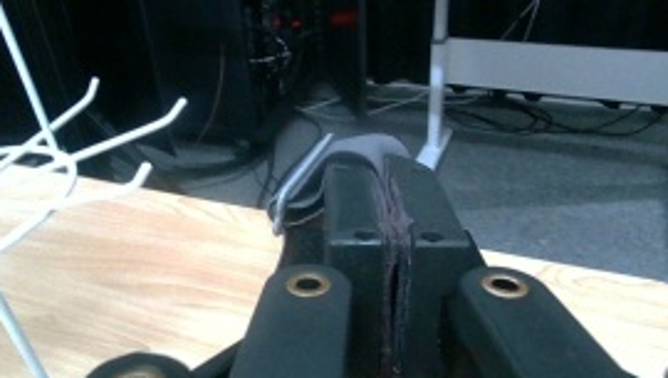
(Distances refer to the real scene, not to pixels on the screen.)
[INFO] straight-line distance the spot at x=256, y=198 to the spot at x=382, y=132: 0.55 metres
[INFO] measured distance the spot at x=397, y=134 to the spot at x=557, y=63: 0.58 metres
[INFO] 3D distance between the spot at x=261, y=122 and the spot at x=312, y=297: 1.76 metres
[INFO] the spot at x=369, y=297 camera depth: 0.08 metres
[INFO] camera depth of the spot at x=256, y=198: 1.64 metres
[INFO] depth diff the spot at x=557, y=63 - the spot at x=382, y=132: -0.40 metres
